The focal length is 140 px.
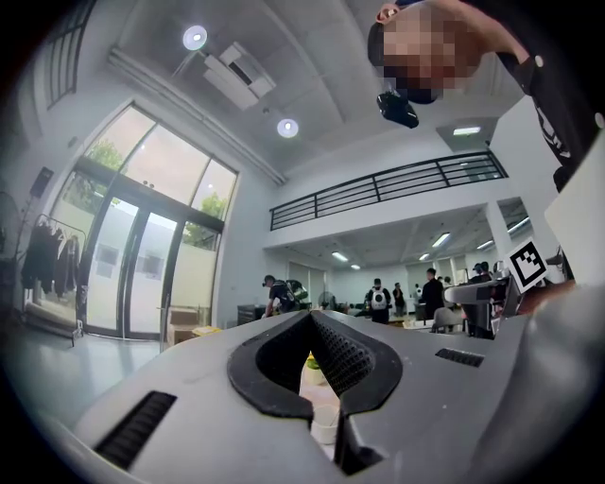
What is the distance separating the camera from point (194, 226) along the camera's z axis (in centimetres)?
260.7

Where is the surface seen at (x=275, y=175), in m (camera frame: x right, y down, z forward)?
(-0.976, -2.103, 4.264)

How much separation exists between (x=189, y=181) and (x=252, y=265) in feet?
8.26

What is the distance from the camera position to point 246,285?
3.21 meters

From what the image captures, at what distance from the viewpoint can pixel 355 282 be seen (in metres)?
6.53

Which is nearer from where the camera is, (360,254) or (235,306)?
(235,306)

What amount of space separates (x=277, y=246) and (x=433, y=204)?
3.53m

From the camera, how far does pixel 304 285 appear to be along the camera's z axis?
545.6 centimetres

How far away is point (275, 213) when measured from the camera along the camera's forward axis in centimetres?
424.9

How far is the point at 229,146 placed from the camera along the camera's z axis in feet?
10.36

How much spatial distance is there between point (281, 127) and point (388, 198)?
3.03 meters

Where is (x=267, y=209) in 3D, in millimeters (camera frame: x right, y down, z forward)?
(-1198, -977, 4231)

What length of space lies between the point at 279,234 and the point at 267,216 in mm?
913

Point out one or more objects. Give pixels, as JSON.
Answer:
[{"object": "cup", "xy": [325, 423]}]

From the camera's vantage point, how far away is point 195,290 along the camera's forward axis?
2.39 meters

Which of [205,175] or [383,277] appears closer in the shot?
[205,175]

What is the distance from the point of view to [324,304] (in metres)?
4.26

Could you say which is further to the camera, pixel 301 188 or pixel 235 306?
pixel 301 188
